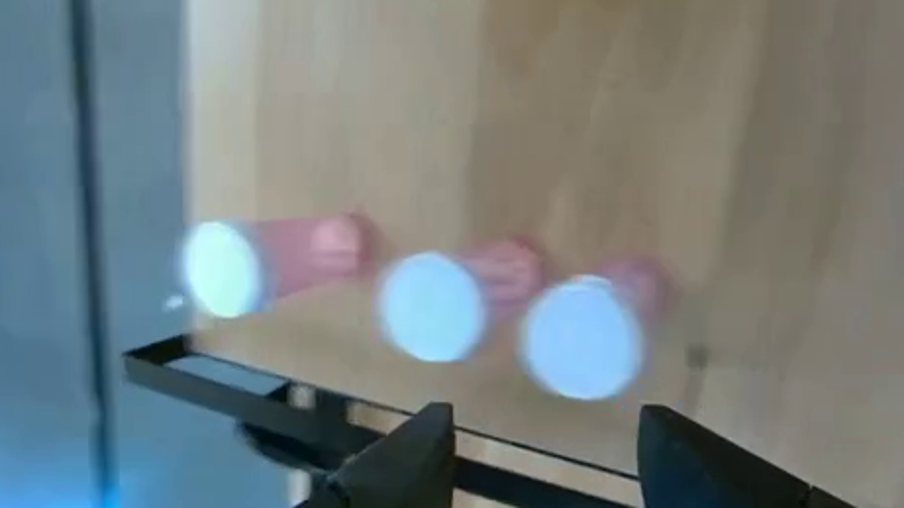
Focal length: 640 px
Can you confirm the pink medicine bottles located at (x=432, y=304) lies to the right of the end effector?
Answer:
No.
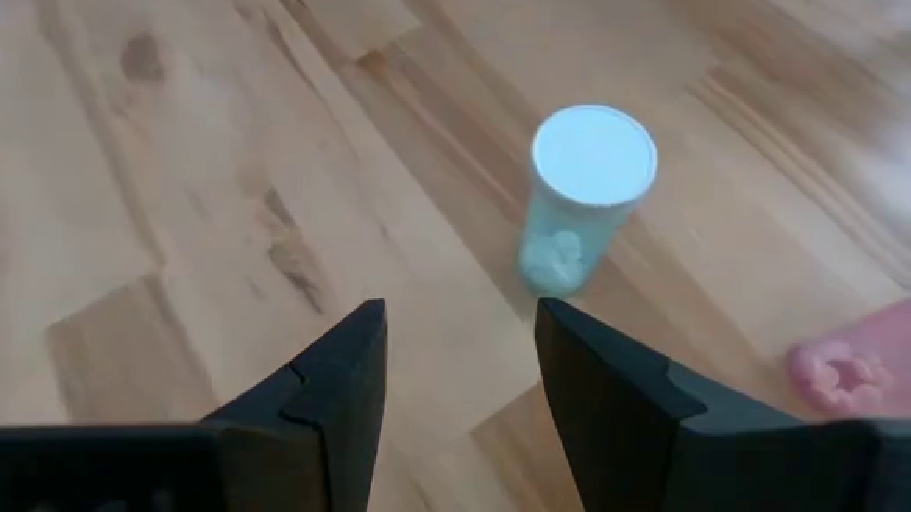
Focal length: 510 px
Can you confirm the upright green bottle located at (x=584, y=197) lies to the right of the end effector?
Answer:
Yes.
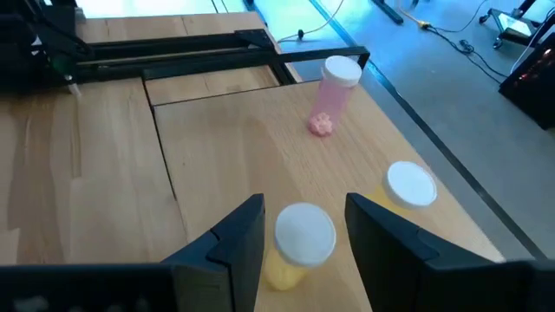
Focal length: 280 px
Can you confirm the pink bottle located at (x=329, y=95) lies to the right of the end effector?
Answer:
Yes.
